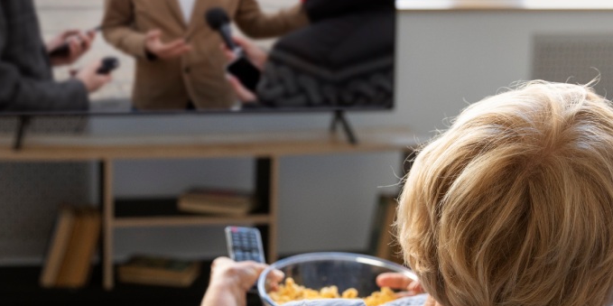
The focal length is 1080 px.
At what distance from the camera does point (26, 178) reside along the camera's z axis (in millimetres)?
3588

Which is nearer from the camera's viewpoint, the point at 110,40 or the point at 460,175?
the point at 460,175

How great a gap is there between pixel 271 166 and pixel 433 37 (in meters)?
0.82

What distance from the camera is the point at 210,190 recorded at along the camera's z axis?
357 centimetres

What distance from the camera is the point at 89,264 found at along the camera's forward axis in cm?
338

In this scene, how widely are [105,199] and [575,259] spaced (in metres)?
2.41

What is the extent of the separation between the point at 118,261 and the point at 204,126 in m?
0.55

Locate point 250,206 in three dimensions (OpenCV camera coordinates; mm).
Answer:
(-177, 169, 3436)

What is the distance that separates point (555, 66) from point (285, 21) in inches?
43.6

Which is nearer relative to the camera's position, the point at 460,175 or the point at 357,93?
the point at 460,175

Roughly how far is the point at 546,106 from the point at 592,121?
0.16 feet

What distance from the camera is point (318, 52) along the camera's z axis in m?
3.42

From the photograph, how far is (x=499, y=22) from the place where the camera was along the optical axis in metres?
3.81

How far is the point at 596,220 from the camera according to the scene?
1.02 metres

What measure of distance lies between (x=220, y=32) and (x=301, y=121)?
1.78 ft

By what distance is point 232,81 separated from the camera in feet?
11.0

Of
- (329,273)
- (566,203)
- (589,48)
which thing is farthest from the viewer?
(589,48)

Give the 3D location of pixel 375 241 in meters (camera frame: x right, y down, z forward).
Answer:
(0.23, 0.30, 3.65)

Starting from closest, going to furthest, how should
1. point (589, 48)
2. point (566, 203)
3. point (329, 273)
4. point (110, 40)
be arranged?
point (566, 203) < point (329, 273) < point (110, 40) < point (589, 48)

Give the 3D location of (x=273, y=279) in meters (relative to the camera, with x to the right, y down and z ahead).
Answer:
(-0.05, 0.19, 1.62)

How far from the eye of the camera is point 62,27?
3204mm

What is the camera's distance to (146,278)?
3411mm

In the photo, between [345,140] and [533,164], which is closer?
[533,164]
